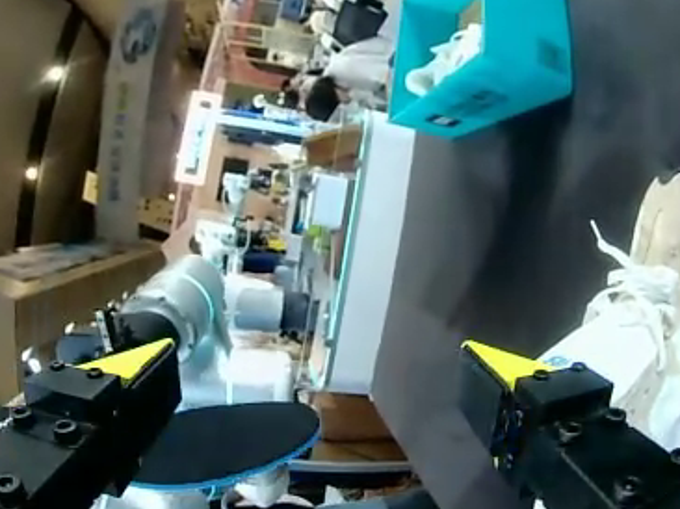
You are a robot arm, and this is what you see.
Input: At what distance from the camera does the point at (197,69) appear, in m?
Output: The camera is 6.05 m from the point at (197,69).
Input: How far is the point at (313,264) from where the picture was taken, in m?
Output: The depth is 2.04 m.
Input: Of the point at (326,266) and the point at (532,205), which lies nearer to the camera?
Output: The point at (532,205), by the look of it.
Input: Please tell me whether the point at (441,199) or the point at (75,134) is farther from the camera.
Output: The point at (75,134) is farther.
